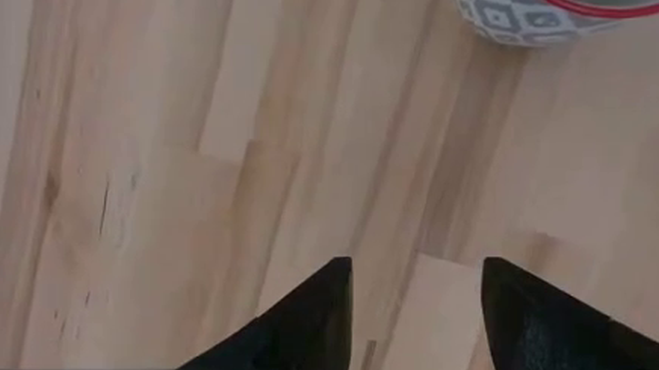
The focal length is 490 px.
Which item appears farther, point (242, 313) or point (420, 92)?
point (242, 313)

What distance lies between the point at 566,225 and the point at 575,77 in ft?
0.241

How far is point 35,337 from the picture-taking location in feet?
0.889

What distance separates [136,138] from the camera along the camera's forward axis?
0.832ft

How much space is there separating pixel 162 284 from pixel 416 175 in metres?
0.142

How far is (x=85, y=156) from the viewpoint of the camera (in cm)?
25.7

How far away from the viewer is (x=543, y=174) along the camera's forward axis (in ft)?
0.768

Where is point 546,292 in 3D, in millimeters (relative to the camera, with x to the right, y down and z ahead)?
(38, 19, 82)

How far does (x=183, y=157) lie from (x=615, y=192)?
8.54 inches

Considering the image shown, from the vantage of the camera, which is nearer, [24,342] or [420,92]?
[420,92]

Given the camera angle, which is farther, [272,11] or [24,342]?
[24,342]

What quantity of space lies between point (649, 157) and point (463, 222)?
3.87 inches

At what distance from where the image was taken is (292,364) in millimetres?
61

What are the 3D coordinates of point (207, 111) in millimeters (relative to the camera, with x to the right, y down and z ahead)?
(-59, -36, 249)

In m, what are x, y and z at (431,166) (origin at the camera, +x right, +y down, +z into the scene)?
(0.051, -0.009, 0.240)

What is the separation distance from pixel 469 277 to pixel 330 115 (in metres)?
0.108

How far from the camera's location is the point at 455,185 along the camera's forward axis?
0.239m

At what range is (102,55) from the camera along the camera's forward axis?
9.87 inches

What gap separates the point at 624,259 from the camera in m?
0.234

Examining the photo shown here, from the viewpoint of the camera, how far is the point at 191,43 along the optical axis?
0.246m

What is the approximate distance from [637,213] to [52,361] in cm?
31.5
